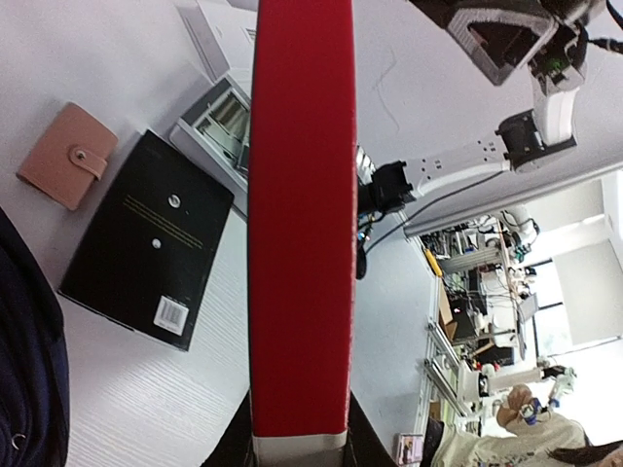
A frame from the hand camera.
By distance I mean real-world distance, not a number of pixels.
- From point (46, 428), how far is point (354, 346)?
- approximately 52.3 centimetres
- Which sits in front relative to the camera, point (54, 193) or point (235, 315)?
- point (54, 193)
- Depth estimate for point (46, 428), please.
- approximately 16.1 centimetres
- Looking from the camera, how much further away is point (354, 346) than point (115, 415)?
- approximately 33.8 centimetres
- i need the depth for point (98, 310)
- approximately 26.6 centimetres
- Calculate the distance from point (115, 415) to point (98, 310).
- approximately 10.8 centimetres
- what is distance of point (166, 90) to the camera
- approximately 42.0 centimetres
- Point (235, 315) is how far from point (54, 193)?
- approximately 26.1 centimetres
